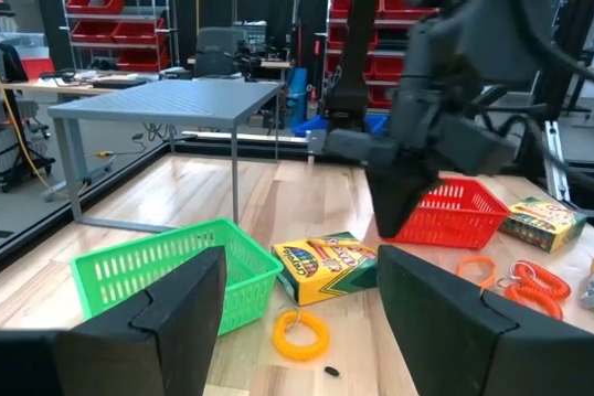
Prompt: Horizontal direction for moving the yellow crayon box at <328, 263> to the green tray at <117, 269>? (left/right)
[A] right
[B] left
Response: [B]

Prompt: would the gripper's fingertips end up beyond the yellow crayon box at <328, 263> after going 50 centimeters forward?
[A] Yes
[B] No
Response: [A]

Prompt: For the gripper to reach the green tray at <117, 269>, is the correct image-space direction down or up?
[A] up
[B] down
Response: [B]

